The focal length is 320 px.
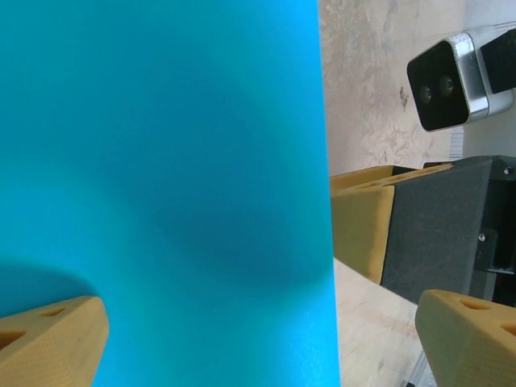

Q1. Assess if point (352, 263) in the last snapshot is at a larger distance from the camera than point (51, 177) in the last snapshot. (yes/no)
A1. Yes.

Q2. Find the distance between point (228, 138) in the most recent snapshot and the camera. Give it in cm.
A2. 10.9

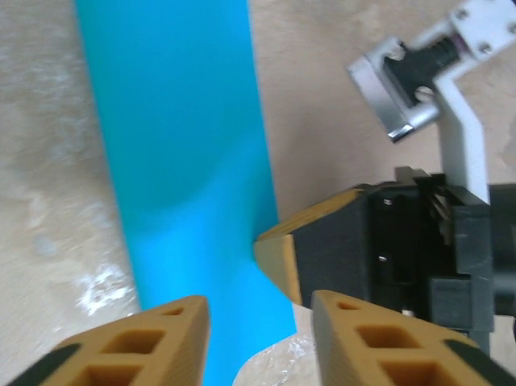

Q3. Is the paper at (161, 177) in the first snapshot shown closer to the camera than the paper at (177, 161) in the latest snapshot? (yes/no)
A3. Yes.

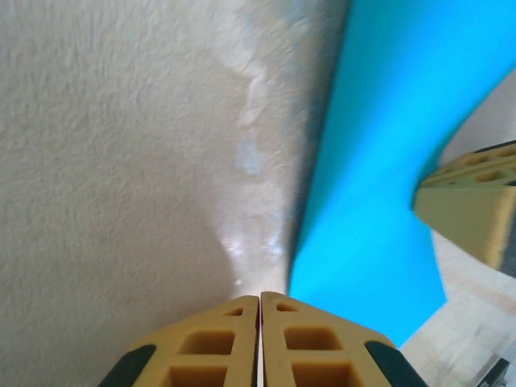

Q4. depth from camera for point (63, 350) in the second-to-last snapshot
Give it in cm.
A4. 6.3

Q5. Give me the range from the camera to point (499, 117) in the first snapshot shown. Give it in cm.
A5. 14.0

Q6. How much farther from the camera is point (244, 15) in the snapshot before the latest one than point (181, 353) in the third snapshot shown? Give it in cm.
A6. 9.9

